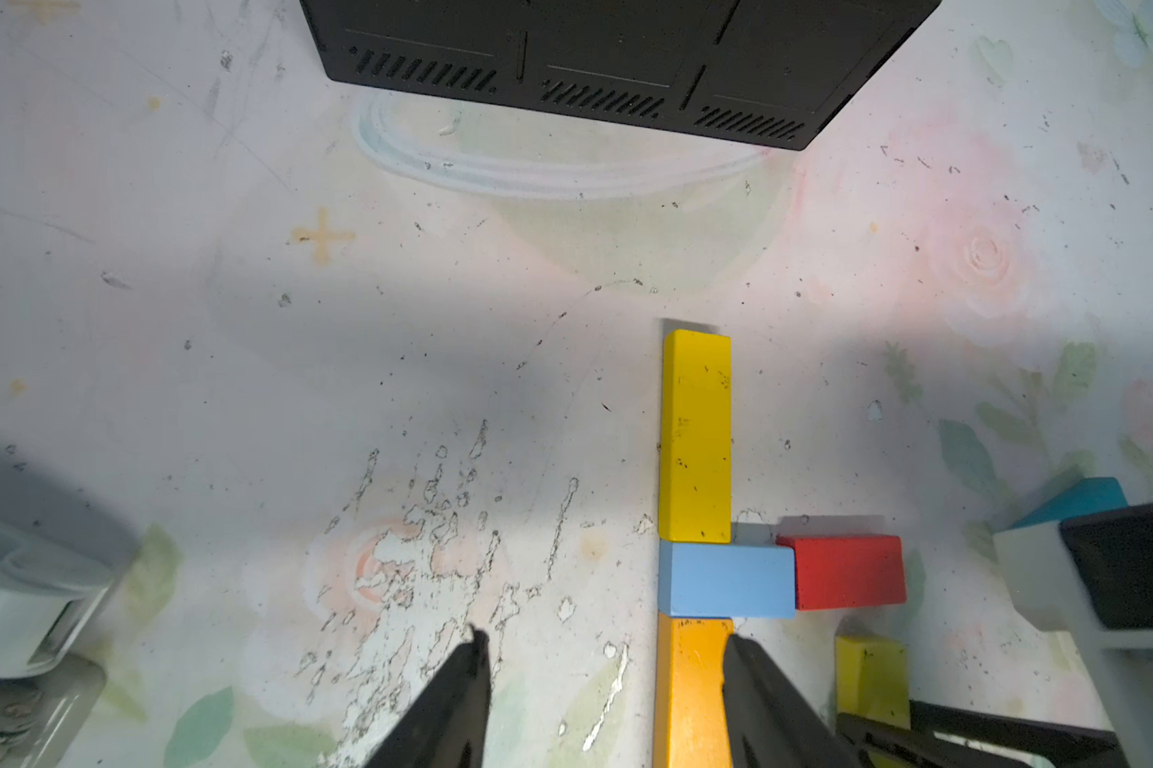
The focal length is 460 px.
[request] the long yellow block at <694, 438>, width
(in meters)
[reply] 0.033 meters
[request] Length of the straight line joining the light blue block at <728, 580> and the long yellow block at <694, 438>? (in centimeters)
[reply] 5.9 centimeters
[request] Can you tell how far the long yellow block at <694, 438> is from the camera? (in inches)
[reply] 8.2 inches
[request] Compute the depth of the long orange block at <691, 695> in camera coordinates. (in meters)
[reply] 0.189 meters
